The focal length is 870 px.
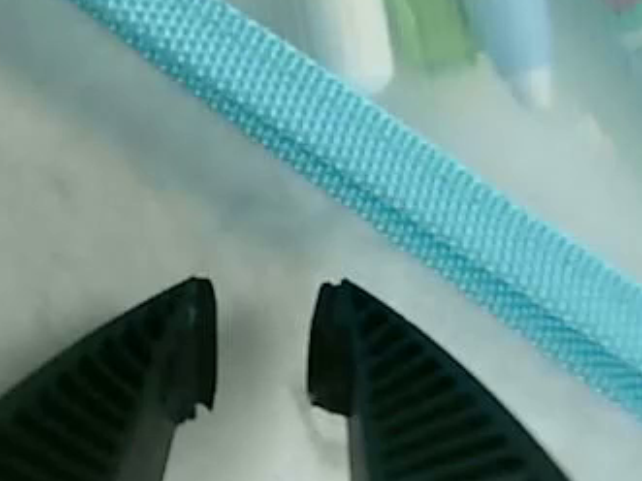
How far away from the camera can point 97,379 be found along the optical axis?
11.1 cm

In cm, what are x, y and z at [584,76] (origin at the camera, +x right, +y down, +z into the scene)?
(4.8, -3.0, 16.2)

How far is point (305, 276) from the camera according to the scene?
0.504 ft

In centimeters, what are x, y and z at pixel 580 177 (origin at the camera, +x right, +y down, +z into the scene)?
(4.7, -1.2, 16.3)

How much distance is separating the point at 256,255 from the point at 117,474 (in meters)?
0.063

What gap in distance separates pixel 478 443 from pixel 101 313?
7.2cm

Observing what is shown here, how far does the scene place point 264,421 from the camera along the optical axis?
0.499ft

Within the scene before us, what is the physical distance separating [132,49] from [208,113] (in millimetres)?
17

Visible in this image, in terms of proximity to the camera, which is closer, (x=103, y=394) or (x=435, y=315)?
(x=103, y=394)

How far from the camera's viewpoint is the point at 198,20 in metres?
0.136

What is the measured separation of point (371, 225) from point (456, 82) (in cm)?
3.0

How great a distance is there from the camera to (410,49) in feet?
0.505

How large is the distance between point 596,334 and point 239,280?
2.36 inches

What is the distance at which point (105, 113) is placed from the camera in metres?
0.146

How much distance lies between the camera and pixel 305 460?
0.154 metres

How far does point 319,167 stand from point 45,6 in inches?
2.11

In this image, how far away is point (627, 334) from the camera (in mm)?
150

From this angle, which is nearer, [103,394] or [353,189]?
[103,394]

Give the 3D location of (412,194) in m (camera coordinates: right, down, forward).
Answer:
(0.015, -0.007, 0.143)

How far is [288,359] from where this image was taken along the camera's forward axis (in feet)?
0.503
